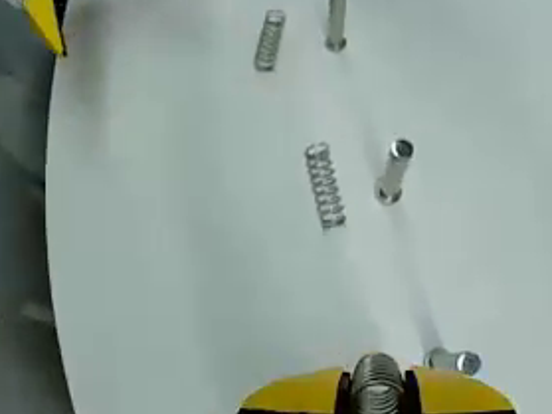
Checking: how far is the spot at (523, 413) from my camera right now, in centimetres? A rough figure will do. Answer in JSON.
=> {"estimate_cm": 19}
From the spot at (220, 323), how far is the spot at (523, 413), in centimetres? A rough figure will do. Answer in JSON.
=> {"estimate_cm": 18}
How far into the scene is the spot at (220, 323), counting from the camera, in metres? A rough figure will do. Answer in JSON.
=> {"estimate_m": 0.23}
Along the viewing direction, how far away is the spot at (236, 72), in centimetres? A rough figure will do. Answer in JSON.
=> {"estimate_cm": 30}
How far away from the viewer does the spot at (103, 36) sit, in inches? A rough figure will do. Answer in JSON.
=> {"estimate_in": 13}
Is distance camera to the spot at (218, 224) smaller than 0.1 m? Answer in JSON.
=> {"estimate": false}
